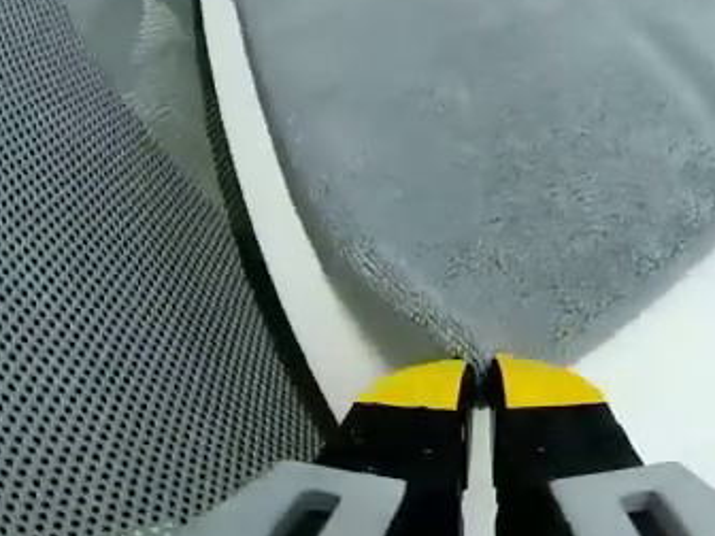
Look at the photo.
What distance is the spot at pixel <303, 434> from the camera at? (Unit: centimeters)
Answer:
15.5 centimeters
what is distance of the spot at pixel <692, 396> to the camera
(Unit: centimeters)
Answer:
13.0 centimeters
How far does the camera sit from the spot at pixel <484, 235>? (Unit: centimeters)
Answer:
16.0 centimeters
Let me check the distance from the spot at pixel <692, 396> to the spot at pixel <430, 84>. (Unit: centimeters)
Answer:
16.9 centimeters
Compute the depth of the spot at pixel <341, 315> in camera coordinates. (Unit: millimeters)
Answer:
166 millimeters
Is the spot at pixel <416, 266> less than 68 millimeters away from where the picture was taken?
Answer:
No
